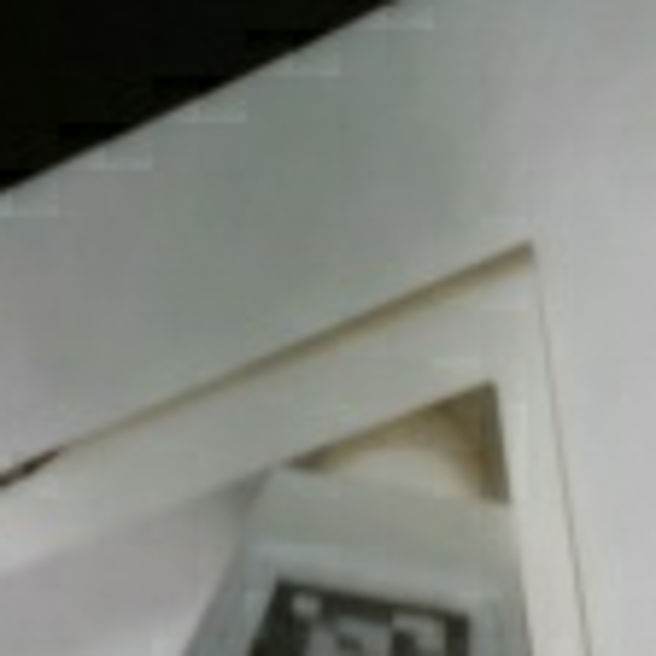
> Depth to the spot at (342, 330), please. Tell me briefly.
118 mm or so.
> From the camera, how far is the spot at (383, 518)? Tell me briefly.
Depth: 96 mm.
> From the camera, how far is the spot at (289, 325)? Tell me briefly.
Approximately 118 mm.
> Measure the straight-line distance from the spot at (354, 131) to the spot at (289, 325). Tell me briefly.
My estimate is 16 mm.
> How far is the spot at (342, 330) away from the spot at (383, 518)? Tell me briefly.
Somewhere around 25 mm.
